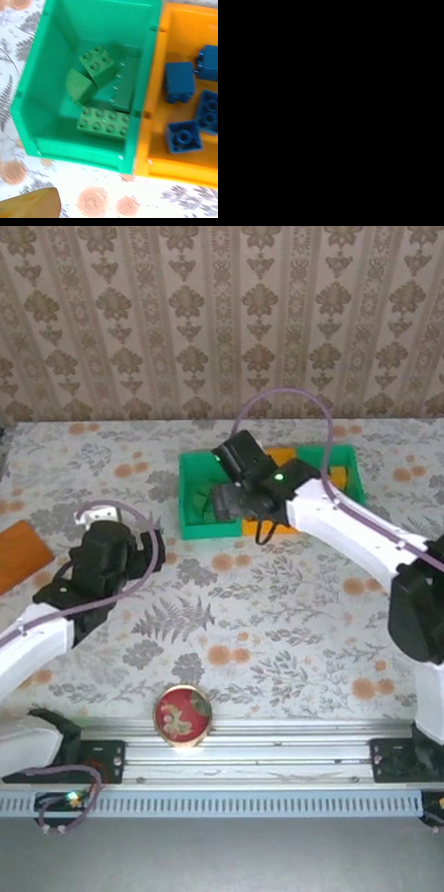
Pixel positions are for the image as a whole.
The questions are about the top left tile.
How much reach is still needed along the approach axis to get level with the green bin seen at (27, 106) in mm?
109 mm

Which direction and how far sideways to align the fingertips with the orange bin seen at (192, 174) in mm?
right by 56 mm

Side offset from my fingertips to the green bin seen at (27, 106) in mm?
left by 107 mm

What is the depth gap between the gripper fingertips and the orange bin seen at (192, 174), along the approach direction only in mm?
92 mm

